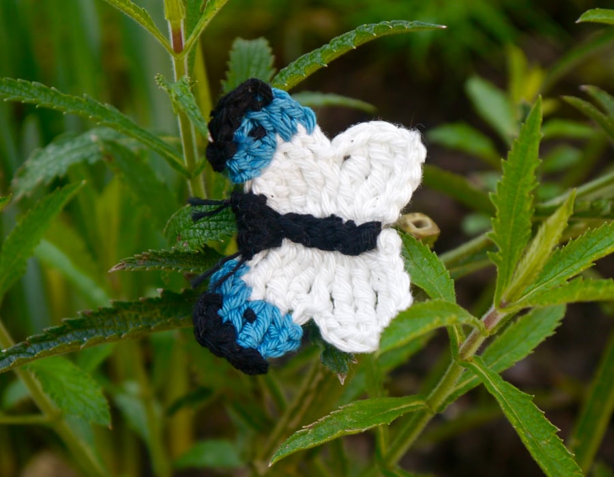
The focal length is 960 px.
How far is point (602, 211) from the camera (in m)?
0.248
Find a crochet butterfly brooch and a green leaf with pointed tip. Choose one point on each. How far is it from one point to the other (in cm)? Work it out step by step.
Crochet butterfly brooch: at (305, 228), depth ≈ 20.3 cm
Green leaf with pointed tip: at (515, 203), depth ≈ 19.4 cm
Offset in the image plane ≈ 4.3 cm
Depth offset = 20.3 - 19.4 = 0.9 cm
Straight-line distance = √(offset in the image plane² + depth offset²) = √(4.3² + 0.9²) = 4.4 cm
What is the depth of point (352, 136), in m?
0.203
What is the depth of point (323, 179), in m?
0.204
